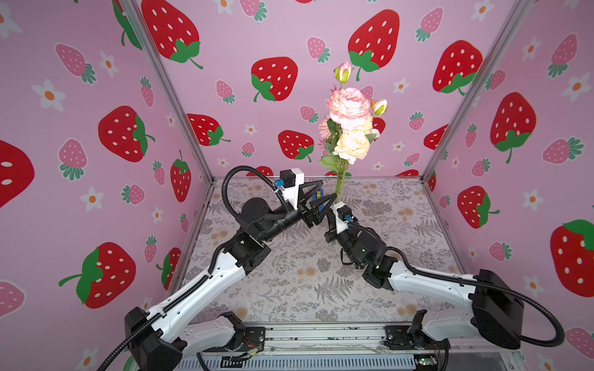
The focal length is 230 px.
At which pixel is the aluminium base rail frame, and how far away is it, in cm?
(255, 347), 71.8 cm
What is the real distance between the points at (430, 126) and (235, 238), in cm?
99.9
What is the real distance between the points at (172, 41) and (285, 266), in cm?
90.9
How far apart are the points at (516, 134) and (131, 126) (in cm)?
123.1
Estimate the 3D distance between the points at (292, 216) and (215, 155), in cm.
78.8
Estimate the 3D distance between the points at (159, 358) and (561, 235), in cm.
96.0
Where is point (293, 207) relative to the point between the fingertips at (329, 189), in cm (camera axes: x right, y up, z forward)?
-9.0, -4.6, -4.0
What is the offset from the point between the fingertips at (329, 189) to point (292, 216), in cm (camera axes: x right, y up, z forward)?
-9.2, -6.5, -4.1
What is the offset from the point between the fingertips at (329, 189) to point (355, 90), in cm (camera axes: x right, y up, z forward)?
3.0, 17.1, -16.8
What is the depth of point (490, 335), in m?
0.441
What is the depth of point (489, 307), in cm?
41.5
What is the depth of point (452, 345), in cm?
73.7
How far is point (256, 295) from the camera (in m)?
0.847
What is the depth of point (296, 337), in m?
0.767
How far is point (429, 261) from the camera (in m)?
0.932
